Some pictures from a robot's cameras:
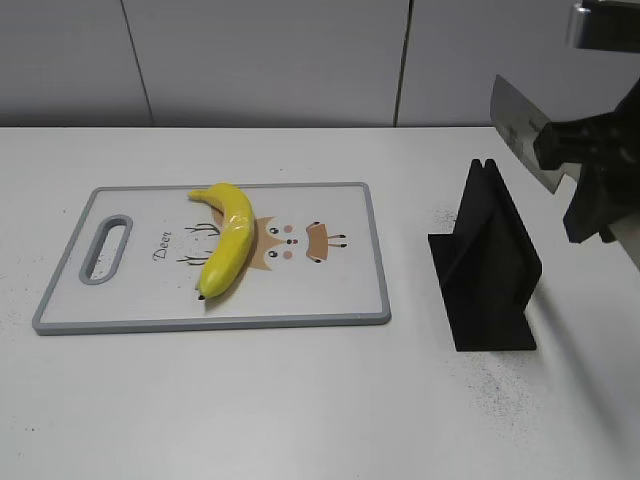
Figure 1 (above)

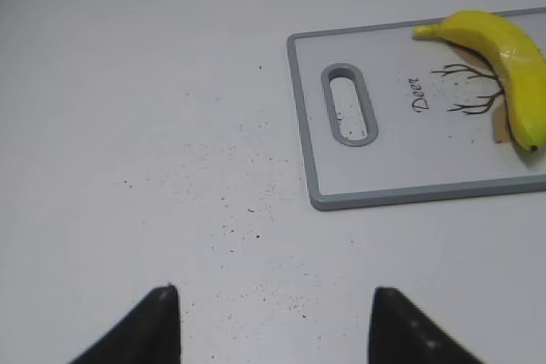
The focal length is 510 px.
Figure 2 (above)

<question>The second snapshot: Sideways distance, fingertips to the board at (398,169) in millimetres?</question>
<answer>right by 104 mm</answer>
